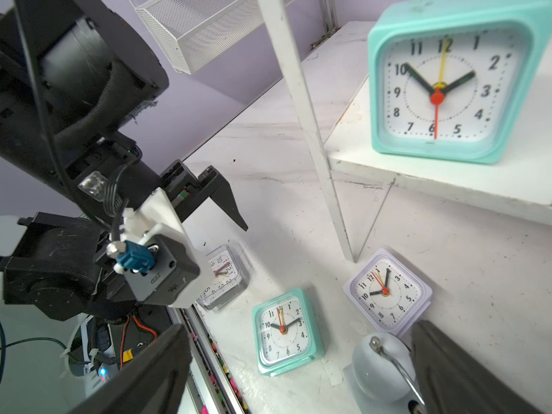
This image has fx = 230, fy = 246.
**Question:** how much further does the gripper need to advance to be level with the mint-green clock @ (286,331)
**Answer:** 9.2cm

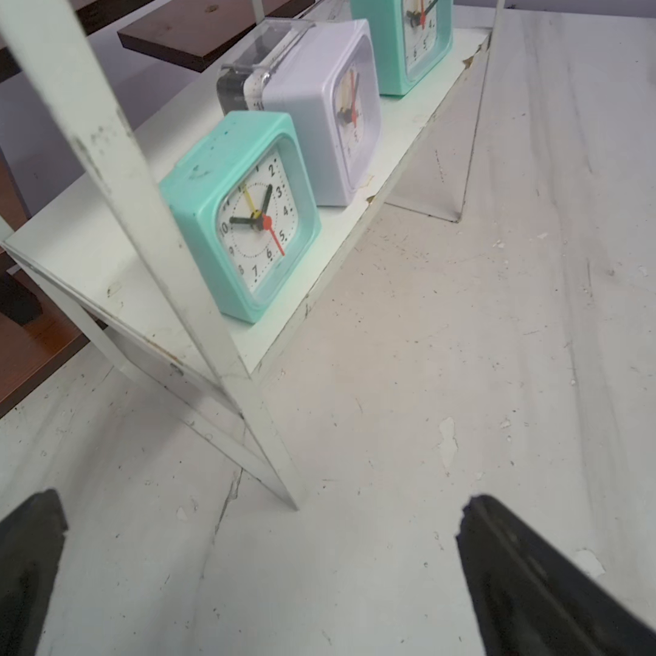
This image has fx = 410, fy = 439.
**Question:** how much further does the gripper need to advance to be level with the whitish square clock @ (331,115)
**Answer:** 12.0cm

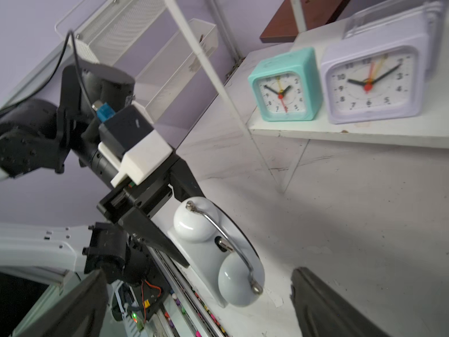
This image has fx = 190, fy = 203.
**Question:** how much further does the gripper need to advance to be level with the clock
**Answer:** 4.6cm

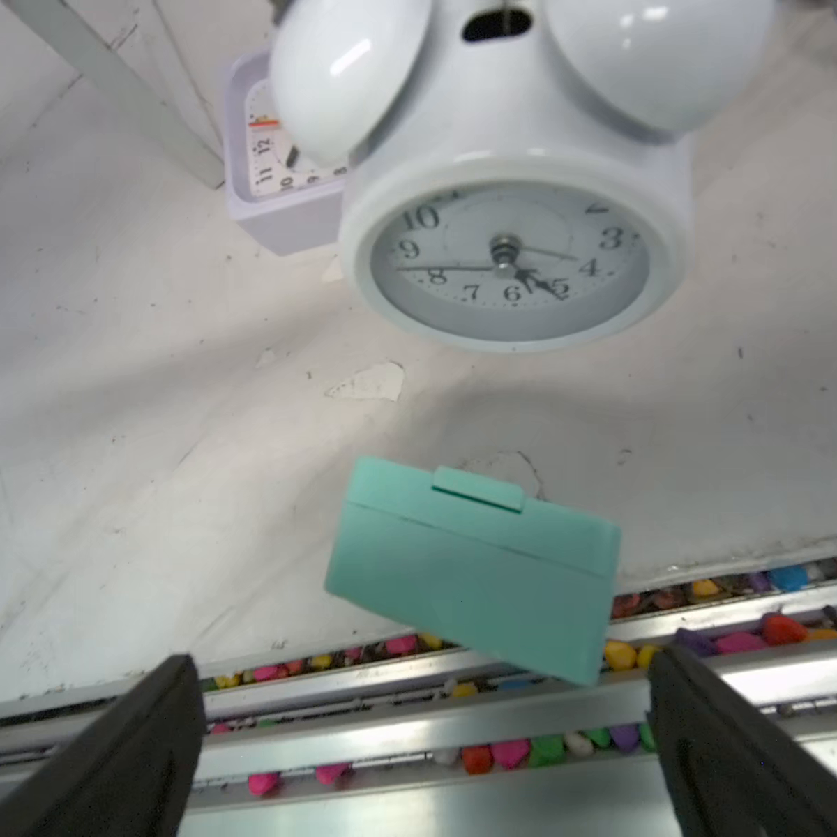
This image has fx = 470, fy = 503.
**Question:** how much further does the gripper need to advance to be level with the green clock
**Answer:** 1.9cm

